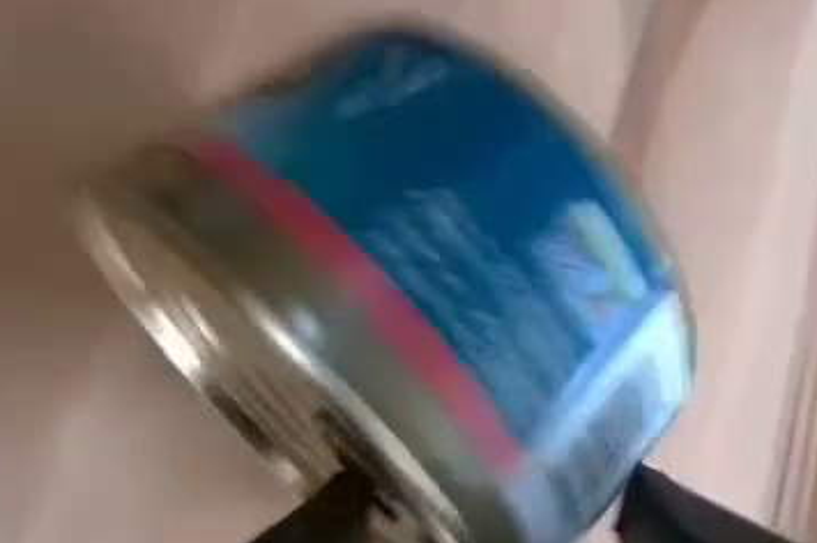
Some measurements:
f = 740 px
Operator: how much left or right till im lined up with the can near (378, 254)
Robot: 0.017 meters to the left
